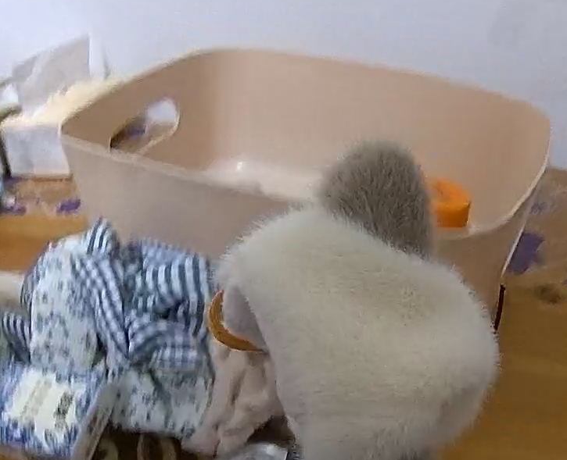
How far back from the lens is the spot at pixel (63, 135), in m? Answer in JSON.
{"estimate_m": 0.34}

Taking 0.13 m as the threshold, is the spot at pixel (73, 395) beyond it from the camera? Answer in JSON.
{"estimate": true}

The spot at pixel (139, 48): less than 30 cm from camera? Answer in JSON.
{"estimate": false}

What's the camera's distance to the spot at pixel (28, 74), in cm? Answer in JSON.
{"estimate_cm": 49}

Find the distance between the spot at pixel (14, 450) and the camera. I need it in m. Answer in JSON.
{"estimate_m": 0.23}

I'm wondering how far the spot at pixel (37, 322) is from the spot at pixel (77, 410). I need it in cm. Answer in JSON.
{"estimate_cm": 5}

